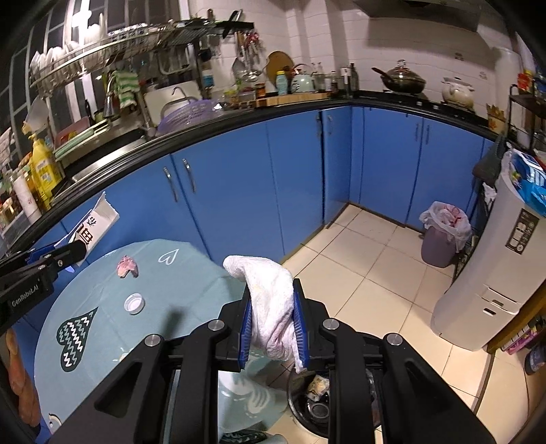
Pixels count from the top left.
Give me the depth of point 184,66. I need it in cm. Approximately 77.6 cm.
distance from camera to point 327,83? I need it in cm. 124.7 cm.
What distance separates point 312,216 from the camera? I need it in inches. Looks like 46.6 in.
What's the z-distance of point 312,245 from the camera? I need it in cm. It's about 124.3 cm away.
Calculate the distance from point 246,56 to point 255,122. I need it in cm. Approximately 76.8 cm.
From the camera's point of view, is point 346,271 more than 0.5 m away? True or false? true
